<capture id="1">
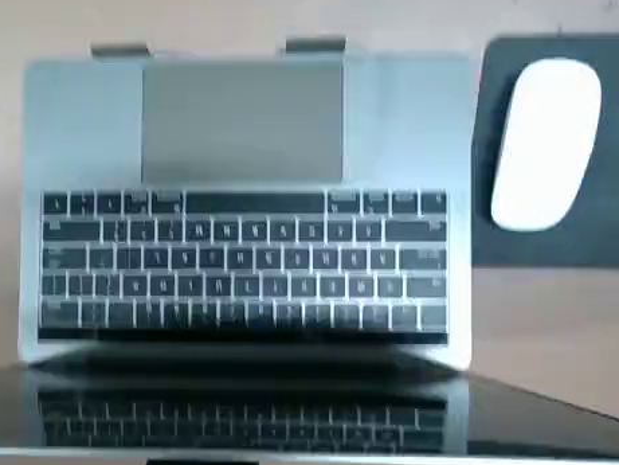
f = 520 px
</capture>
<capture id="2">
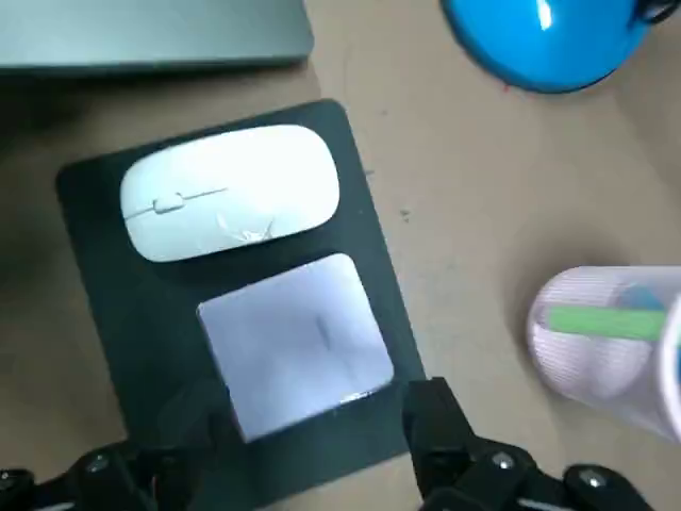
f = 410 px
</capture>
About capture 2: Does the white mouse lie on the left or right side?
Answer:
left
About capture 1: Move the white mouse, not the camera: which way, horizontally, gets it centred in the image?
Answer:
left
